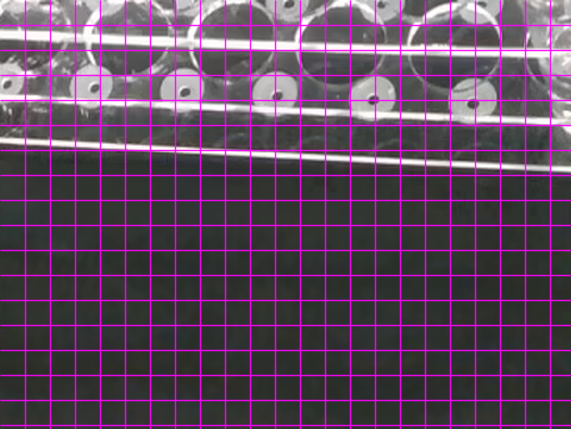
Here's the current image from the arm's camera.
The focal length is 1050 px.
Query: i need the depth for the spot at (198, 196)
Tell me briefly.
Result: The depth at the spot at (198, 196) is 259 mm.
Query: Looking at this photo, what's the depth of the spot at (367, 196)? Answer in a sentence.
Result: In camera coordinates, the spot at (367, 196) has a depth of 249 mm.
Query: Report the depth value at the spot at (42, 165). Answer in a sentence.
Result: The z-distance from the camera to the spot at (42, 165) is 272 mm.
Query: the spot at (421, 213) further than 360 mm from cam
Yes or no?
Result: No.
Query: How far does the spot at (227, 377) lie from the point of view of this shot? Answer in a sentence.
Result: Relative to the camera, the spot at (227, 377) sits at a depth of 245 mm.
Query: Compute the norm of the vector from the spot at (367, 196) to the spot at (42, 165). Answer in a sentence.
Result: The distance of the spot at (367, 196) from the spot at (42, 165) is about 84 mm.
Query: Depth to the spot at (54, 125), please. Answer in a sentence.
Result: Along the camera's viewing axis, the spot at (54, 125) is 272 mm out.
